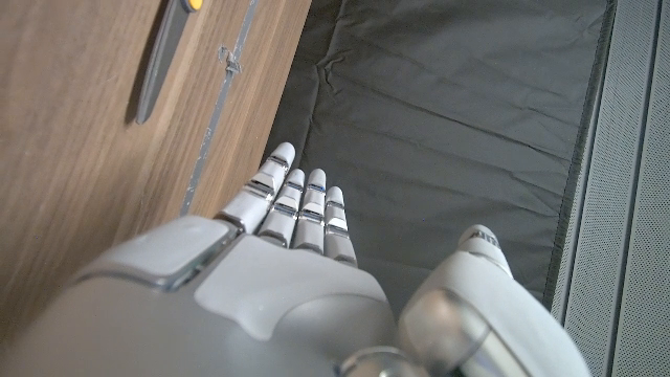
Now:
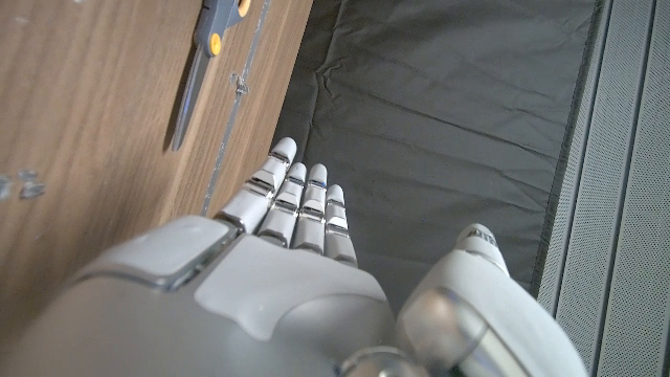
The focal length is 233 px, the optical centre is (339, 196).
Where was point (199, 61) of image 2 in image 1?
[173, 13]
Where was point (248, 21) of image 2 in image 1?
out of view
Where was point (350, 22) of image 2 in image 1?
[353, 14]
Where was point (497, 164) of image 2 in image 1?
[508, 166]
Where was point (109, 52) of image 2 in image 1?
out of view
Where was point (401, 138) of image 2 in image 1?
[406, 136]
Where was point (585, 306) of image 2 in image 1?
[595, 317]
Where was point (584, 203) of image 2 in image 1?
[592, 208]
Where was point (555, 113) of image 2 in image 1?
[567, 113]
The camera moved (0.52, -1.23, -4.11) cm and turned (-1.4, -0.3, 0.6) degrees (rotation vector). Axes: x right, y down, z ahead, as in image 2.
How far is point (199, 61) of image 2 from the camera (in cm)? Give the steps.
Match in image 1: (173, 13)
Lens distortion: small, but non-square pixels can throw off triangulation
Depth by eye ≈ 19.8 cm
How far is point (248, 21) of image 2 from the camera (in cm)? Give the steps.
Match in image 1: out of view, so can't triangulate
Depth by eye ≈ 28.5 cm
